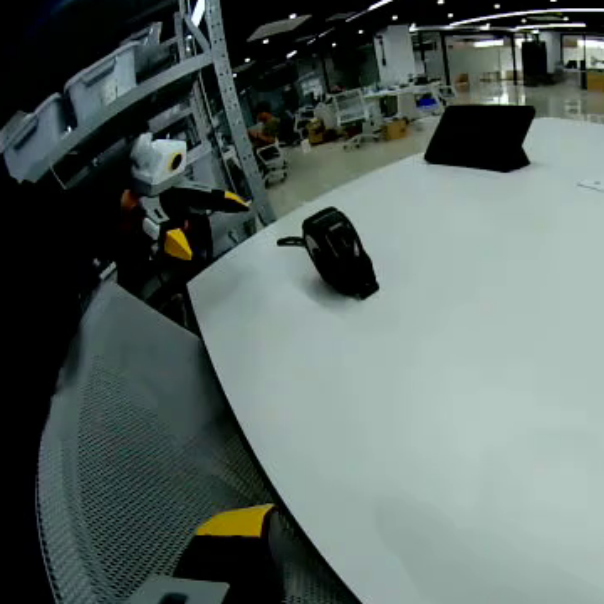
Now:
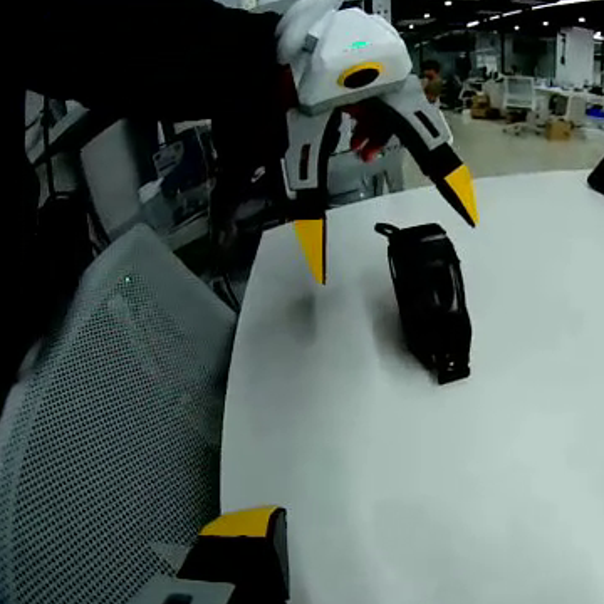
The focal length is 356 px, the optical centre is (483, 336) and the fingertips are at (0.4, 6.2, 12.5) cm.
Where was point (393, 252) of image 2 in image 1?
[307, 231]
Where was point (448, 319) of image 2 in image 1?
[355, 261]
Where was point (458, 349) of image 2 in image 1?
[368, 276]
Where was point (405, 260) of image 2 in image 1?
[315, 233]
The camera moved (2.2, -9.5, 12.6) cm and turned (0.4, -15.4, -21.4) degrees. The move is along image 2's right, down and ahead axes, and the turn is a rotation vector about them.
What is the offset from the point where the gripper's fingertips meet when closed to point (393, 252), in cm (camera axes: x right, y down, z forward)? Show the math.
In image 1: (307, 231)
Lens distortion: too large to triangulate
Depth by eye ≈ 24.6 cm
Right of the camera ≈ -6.5 cm
Down from the camera ≈ -6.0 cm
Offset = (right, down, depth) - fingertips = (-6.5, -6.0, 24.6) - (0.4, 6.2, 12.5) = (-6.9, -12.2, 12.1) cm
Would closing now pinch that exact spot? no
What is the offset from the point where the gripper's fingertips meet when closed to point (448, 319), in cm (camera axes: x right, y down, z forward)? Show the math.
In image 1: (355, 261)
Lens distortion: too large to triangulate
Depth by eye ≈ 24.3 cm
Right of the camera = (x - centre x) * depth / focal length = (448 - 483) * 24.3 / 356 = -2.4 cm
Down from the camera = (y - centre y) * depth / focal length = (319 - 336) * 24.3 / 356 = -1.2 cm
Offset = (right, down, depth) - fingertips = (-2.4, -1.2, 24.3) - (0.4, 6.2, 12.5) = (-2.8, -7.4, 11.8) cm
Would closing now pinch that exact spot? no
